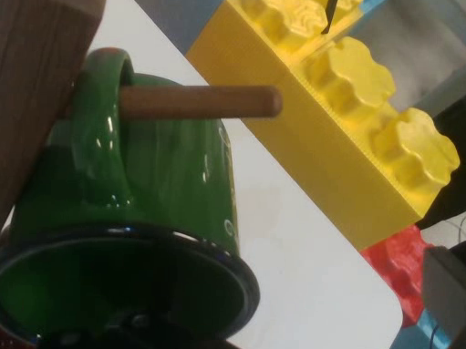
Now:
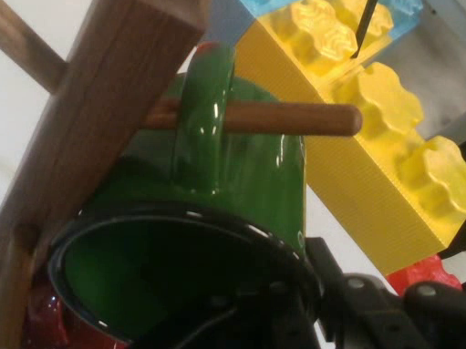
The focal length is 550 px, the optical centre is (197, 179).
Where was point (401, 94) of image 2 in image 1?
[372, 67]
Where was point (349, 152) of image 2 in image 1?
[324, 129]
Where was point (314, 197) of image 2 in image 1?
[285, 175]
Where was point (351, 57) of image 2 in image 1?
[322, 33]
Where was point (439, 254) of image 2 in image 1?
[417, 225]
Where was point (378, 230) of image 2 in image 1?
[355, 204]
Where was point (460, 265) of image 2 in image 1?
[442, 234]
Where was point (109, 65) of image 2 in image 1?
[12, 57]
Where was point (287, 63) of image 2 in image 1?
[258, 42]
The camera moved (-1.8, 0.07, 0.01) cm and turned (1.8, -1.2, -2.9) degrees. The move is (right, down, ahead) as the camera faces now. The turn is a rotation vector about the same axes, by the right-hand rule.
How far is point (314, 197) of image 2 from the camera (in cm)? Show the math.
Match in image 1: (285, 175)
Lens distortion: small
Without the rotation = (285, 175) rotated by (-1.8, 1.2, 2.9) degrees = (297, 197)
Parallax in x = 297 - 314 = -17 px
Pixels from centre = 297 - 197 = 100 px
Depth = (focal length * move right - pixels from centre * move ahead) / parallax = (550 * (-1.8) - 100 * 0.01) / (-17) = (-990 - 1) / (-17) = -991 / (-17) = 58.3 cm
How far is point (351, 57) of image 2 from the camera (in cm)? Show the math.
Match in image 1: (322, 33)
Lens distortion: small
Without the rotation = (322, 33) rotated by (-1.8, 1.2, 2.9) degrees = (340, 57)
Parallax in x = 340 - 351 = -11 px
Pixels from centre = 340 - 197 = 143 px
Depth = (focal length * move right - pixels from centre * move ahead) / parallax = (550 * (-1.8) - 143 * 0.01) / (-11) = (-990 - 1.43) / (-11) = -991.43 / (-11) = 90.1 cm
